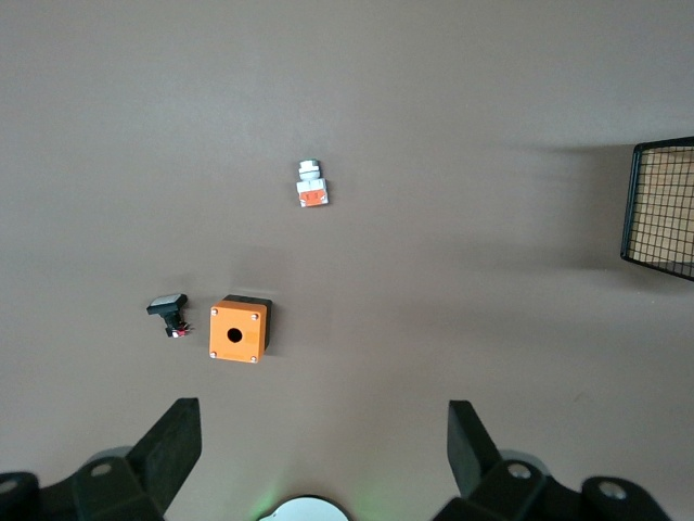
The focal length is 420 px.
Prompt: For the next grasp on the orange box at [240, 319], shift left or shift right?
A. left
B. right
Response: A

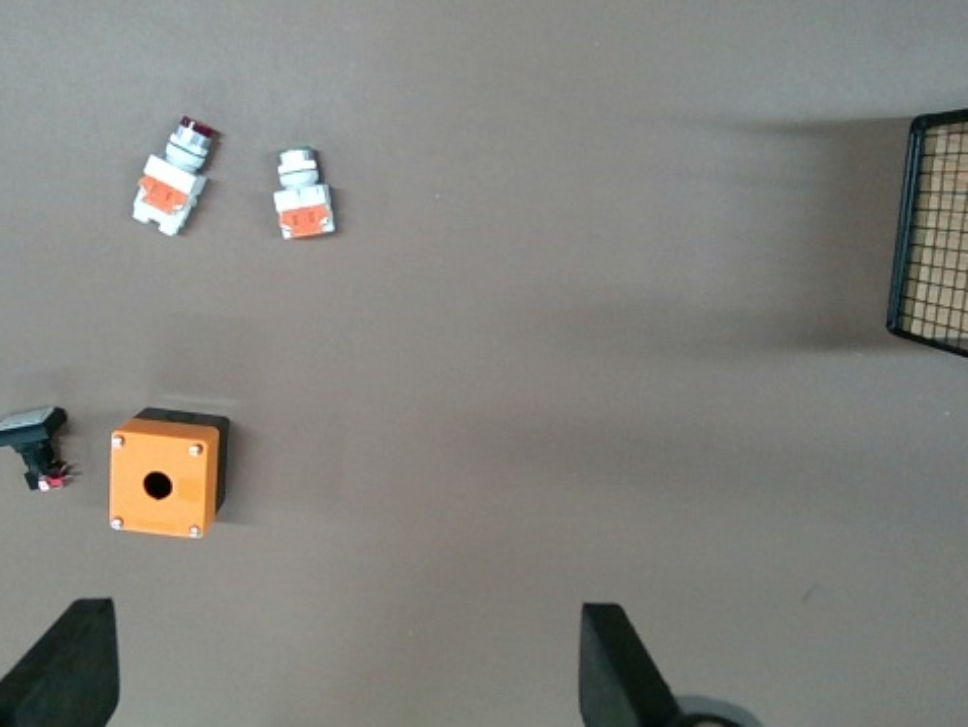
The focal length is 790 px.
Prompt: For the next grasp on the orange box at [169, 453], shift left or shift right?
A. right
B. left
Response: B

